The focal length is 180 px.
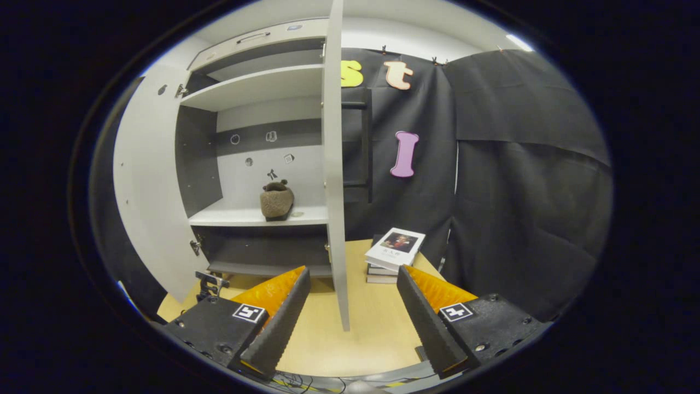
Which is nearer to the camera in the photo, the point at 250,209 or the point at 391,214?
the point at 250,209

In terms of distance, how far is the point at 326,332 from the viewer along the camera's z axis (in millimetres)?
357

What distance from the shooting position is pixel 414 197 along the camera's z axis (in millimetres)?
1035

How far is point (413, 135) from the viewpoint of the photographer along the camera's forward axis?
36.75 inches

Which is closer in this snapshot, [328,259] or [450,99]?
[328,259]

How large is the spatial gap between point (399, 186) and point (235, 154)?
2.929 feet

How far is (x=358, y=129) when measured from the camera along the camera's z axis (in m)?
0.90

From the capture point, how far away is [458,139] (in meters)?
0.94

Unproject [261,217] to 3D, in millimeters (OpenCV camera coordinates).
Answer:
(-254, 52, 449)

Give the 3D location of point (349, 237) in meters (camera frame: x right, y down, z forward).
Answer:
(-0.011, 0.250, 1.055)

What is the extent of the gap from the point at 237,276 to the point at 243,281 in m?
0.05

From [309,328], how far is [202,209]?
590 mm

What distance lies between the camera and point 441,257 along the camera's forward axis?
117.5 centimetres

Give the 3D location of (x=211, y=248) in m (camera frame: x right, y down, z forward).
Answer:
(-0.529, 0.203, 0.480)

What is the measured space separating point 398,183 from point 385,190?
9.9cm

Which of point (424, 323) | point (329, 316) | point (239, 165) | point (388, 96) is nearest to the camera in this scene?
point (424, 323)

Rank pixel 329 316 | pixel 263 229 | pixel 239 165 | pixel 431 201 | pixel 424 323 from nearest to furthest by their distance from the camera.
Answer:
pixel 424 323 < pixel 329 316 < pixel 239 165 < pixel 263 229 < pixel 431 201

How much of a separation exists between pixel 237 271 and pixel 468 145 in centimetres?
136.1

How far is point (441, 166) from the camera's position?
989 mm

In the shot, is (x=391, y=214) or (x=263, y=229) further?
(x=391, y=214)

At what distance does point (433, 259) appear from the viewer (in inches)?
46.21

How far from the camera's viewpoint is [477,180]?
0.84m

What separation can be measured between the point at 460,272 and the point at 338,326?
1.02 meters
